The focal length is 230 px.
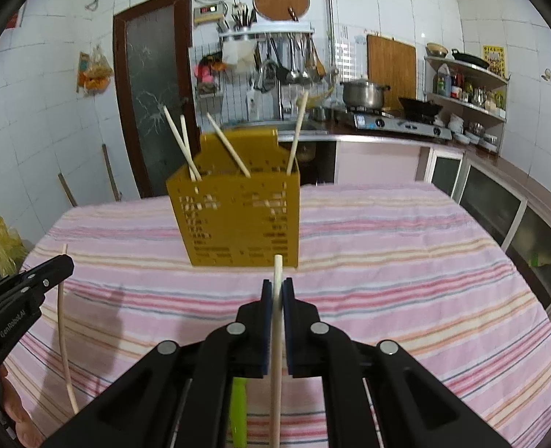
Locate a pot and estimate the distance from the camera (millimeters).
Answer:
(362, 92), 991 millimeters

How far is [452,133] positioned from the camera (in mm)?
1255

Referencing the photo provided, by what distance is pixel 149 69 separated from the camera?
44.90 inches

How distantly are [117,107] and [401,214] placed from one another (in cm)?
191.4

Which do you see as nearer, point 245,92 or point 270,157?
point 270,157

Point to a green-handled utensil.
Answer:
[238, 410]

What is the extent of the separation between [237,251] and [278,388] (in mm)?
207

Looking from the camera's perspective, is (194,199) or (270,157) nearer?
(194,199)

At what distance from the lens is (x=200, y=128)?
4.715 ft

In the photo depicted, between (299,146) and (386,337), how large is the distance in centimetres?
100.9

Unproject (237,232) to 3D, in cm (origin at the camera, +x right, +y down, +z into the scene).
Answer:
(-4.6, 1.0, 27.0)

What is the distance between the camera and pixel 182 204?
0.821 ft

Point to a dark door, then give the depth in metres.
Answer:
(151,96), 1.264 metres

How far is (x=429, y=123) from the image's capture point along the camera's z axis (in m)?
1.048

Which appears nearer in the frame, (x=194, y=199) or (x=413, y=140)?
(x=194, y=199)

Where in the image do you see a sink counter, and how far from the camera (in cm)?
(315, 136), 95.9 cm

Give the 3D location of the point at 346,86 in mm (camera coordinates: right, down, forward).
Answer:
(396, -772, 1051)

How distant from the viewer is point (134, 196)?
169.3cm

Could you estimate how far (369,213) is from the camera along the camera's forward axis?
0.382m

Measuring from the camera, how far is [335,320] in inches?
8.70

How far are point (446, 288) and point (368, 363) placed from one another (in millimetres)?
261
